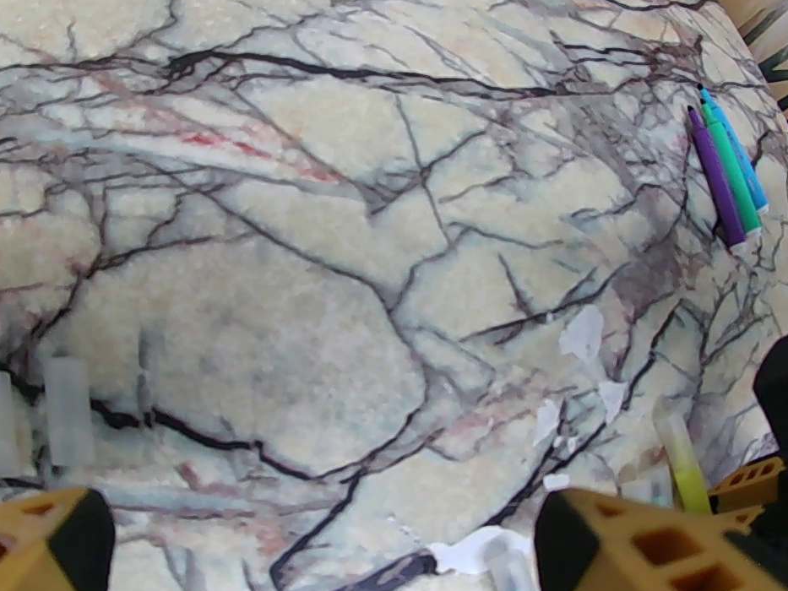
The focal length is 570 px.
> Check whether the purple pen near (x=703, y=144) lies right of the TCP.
Yes
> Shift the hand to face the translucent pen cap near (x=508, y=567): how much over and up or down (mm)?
Right by 83 mm, down by 124 mm
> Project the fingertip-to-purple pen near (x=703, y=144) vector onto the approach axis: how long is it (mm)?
Approximately 269 mm
